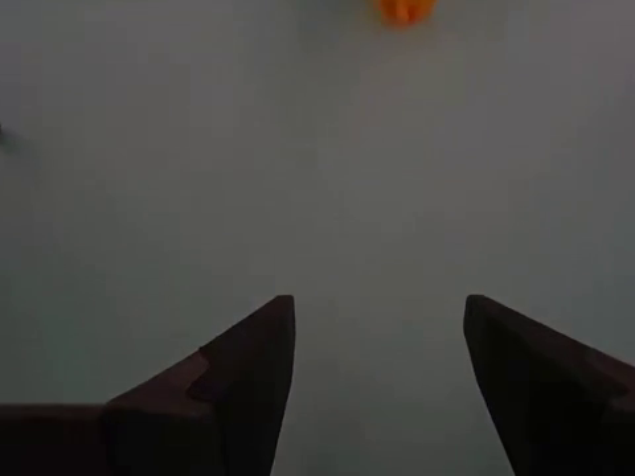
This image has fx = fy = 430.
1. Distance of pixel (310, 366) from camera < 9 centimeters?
no
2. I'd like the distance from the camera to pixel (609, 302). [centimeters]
14.8 centimeters
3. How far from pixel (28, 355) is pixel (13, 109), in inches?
7.0 inches
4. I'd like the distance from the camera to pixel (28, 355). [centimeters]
16.7 centimeters
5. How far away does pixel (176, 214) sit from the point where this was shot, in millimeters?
201 millimeters
